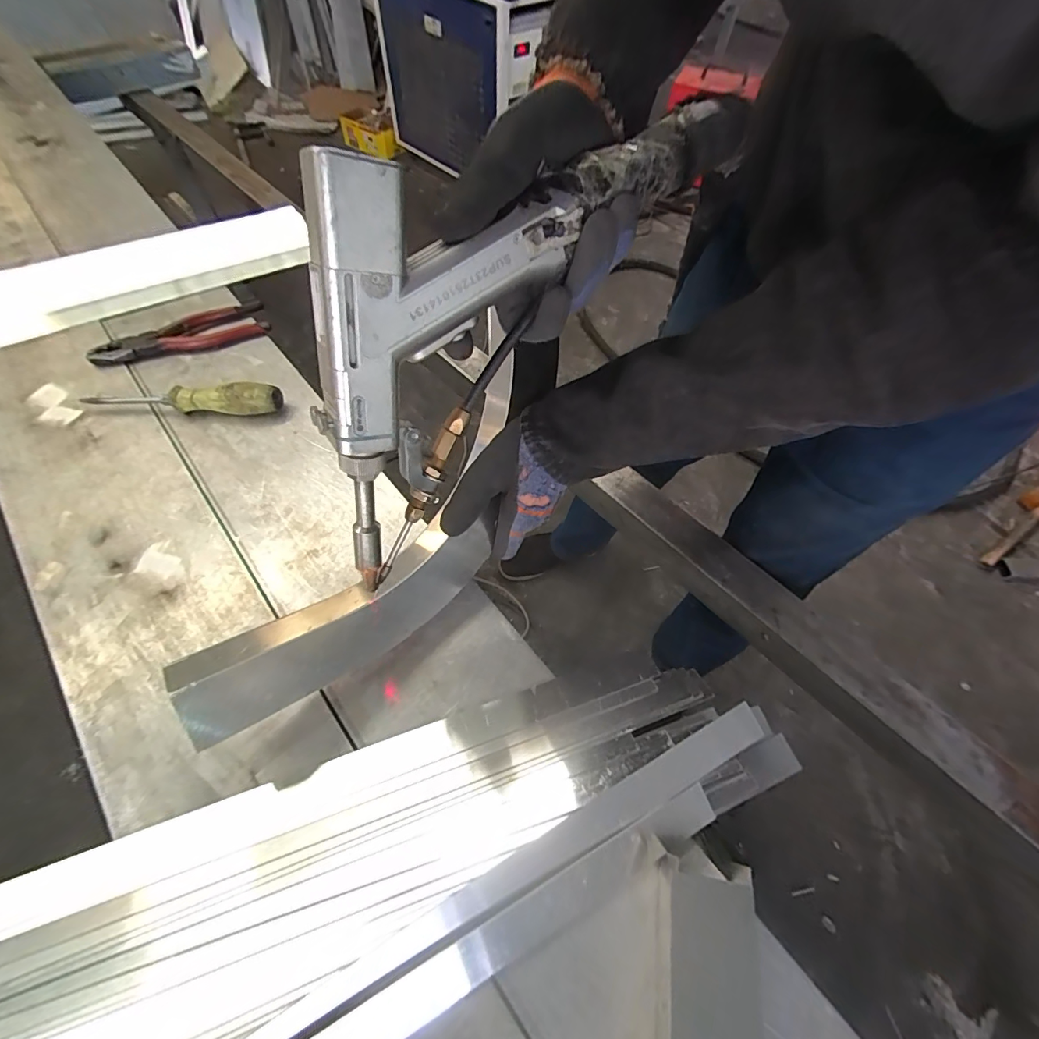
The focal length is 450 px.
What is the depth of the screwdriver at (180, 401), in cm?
48.6
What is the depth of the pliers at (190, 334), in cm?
54.9
